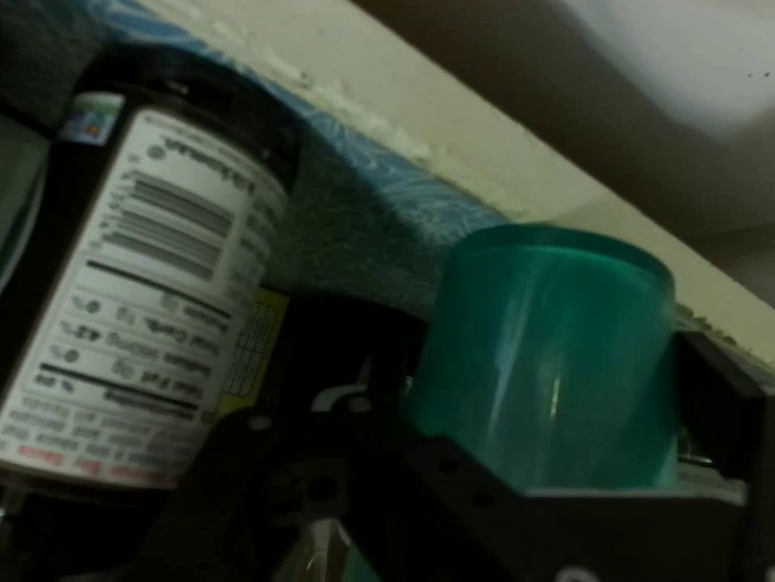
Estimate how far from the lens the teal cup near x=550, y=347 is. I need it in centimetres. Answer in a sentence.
From where the picture was taken, the teal cup near x=550, y=347 is about 13.9 centimetres away.
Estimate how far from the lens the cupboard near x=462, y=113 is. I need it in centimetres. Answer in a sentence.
From where the picture was taken, the cupboard near x=462, y=113 is about 13.3 centimetres away.
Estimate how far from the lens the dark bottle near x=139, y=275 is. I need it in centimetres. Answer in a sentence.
From where the picture was taken, the dark bottle near x=139, y=275 is about 9.8 centimetres away.
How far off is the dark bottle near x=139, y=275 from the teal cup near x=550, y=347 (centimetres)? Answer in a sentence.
The 3D distance between the teal cup near x=550, y=347 and the dark bottle near x=139, y=275 comes to 8.9 centimetres.
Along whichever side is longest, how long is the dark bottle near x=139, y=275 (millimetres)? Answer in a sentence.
The length of the dark bottle near x=139, y=275 is about 77 millimetres.
